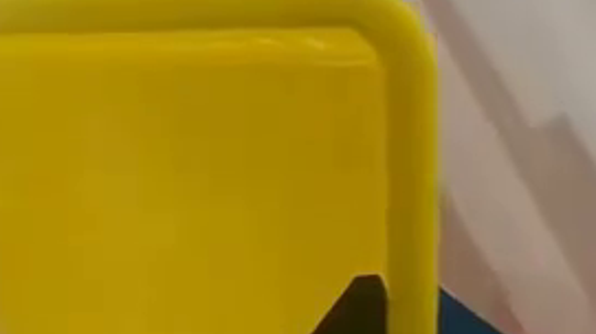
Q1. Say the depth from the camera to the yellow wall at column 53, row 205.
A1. 17.3 centimetres

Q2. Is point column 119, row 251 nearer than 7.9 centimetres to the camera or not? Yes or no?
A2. No

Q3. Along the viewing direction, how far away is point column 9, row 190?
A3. 17.4 centimetres

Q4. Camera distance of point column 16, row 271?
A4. 17.9 centimetres

